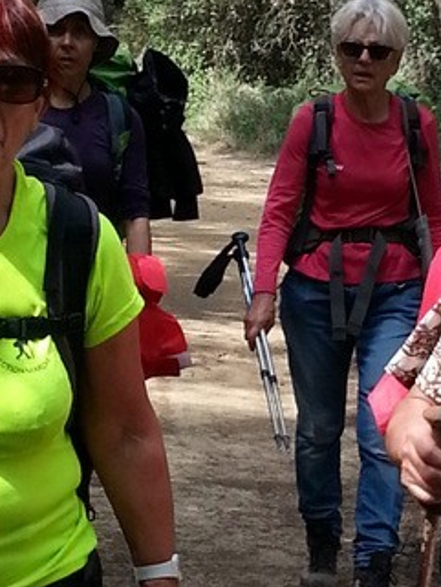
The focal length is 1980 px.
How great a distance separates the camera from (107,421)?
3.25 meters

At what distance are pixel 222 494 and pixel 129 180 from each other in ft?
9.17

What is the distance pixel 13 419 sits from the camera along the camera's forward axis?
2.98 metres

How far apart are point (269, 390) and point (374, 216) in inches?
87.0

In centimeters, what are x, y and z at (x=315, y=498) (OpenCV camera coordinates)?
(35, 76, 734)

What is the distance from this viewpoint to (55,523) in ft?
10.2

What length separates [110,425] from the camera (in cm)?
326

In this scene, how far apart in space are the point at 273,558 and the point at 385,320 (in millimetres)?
1361

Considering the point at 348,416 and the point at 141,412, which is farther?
the point at 348,416

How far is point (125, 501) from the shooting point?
3.33 metres

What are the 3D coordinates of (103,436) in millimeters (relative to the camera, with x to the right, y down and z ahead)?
(-193, 235, 3260)

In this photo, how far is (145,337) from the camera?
4928mm

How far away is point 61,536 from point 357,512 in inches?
158

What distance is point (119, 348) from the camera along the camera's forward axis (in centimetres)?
321

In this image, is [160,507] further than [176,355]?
No

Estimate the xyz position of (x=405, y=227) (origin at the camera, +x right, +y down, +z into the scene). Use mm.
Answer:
(657, -234, 7059)

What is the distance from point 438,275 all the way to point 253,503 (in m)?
5.46

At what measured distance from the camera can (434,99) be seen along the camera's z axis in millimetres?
24876

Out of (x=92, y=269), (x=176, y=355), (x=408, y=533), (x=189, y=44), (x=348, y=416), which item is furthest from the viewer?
(x=189, y=44)

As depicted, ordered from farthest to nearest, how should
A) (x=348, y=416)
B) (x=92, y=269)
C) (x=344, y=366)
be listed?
(x=348, y=416) > (x=344, y=366) > (x=92, y=269)

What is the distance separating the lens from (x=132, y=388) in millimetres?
3250

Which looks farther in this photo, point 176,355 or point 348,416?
point 348,416

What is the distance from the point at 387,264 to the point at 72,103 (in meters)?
1.30
